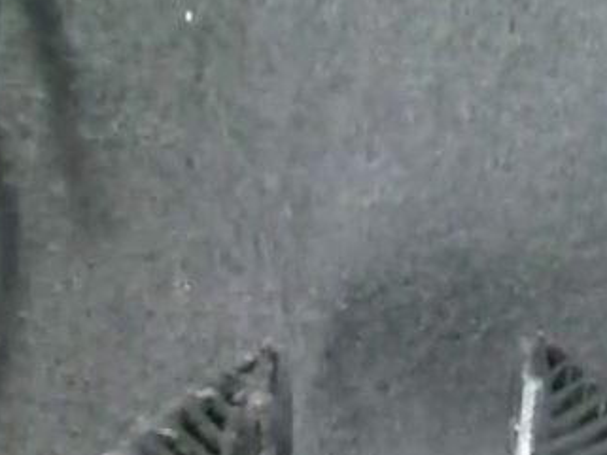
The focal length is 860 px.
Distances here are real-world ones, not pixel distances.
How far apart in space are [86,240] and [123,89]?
24mm

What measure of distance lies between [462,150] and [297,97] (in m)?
0.026

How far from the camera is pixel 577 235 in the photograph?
0.417ft

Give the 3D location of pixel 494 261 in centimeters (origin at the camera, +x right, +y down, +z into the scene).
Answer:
(2.9, 0.5, 12.9)

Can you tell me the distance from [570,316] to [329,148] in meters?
0.045

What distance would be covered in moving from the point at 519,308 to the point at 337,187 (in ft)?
0.110

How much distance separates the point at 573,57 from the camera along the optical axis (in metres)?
0.123

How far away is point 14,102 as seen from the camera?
5.19 inches

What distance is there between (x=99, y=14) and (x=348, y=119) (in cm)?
3.9

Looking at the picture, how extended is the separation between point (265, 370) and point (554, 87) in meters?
0.058

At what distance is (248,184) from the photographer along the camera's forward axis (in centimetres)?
13.1

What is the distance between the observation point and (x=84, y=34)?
12.9 cm

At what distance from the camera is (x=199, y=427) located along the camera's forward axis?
0.346 feet

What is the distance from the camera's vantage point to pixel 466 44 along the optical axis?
4.90 inches

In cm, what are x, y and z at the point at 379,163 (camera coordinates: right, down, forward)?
(1.1, -1.0, 12.8)

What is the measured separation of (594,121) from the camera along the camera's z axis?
0.408 ft

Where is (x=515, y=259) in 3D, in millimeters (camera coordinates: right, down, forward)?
(32, 5, 129)

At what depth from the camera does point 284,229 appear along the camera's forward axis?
13.1 centimetres
